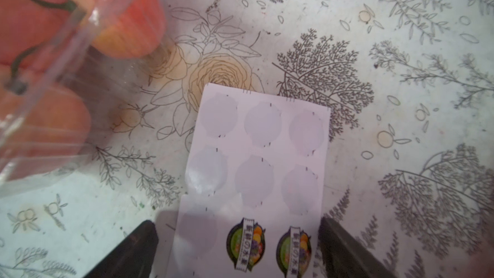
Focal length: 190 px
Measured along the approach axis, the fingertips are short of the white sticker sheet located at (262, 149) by 2.6 centimetres.
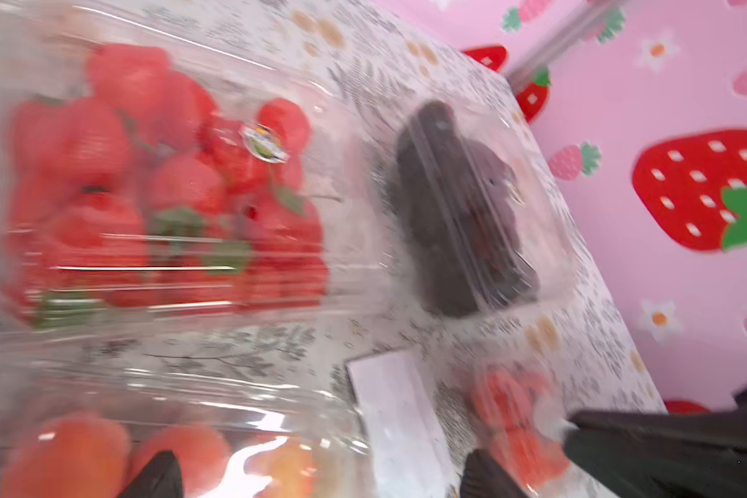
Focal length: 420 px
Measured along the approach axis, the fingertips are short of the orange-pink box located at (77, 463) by 3.5 centimetres.
